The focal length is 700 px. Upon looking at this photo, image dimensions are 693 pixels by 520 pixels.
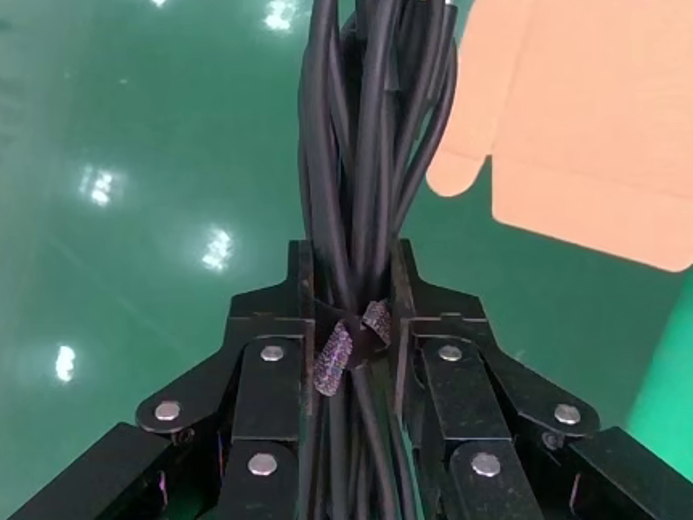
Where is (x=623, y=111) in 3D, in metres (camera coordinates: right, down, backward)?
(0.181, -0.098, -0.468)

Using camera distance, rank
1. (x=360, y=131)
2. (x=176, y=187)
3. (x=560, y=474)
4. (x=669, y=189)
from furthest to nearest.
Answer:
(x=176, y=187) > (x=669, y=189) > (x=360, y=131) > (x=560, y=474)

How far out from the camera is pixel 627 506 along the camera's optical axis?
9.5 cm

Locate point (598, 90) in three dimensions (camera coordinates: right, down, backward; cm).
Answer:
(17.0, -11.4, -47.9)

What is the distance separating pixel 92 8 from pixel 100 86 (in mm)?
132

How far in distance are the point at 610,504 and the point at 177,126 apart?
843 mm

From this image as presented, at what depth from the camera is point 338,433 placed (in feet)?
0.519

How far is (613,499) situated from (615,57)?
43.6 centimetres

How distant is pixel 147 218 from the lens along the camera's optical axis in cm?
92.0

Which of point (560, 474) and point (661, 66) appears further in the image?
point (661, 66)

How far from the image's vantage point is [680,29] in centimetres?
44.7

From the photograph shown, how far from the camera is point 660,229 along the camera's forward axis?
17.73 inches

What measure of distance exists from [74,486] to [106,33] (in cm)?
104.8

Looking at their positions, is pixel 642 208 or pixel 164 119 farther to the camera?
pixel 164 119

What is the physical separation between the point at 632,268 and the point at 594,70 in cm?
13.9

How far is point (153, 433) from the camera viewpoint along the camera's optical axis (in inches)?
4.01

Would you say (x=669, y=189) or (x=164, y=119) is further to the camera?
(x=164, y=119)

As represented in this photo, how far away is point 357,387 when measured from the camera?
0.156m

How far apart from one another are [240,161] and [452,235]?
299mm

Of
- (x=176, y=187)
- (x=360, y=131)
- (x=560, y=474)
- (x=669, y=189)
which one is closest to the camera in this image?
(x=560, y=474)

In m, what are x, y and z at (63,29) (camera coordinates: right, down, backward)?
(-0.468, -0.380, -1.124)

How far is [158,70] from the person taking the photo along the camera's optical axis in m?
0.914

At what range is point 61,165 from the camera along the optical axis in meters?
1.102
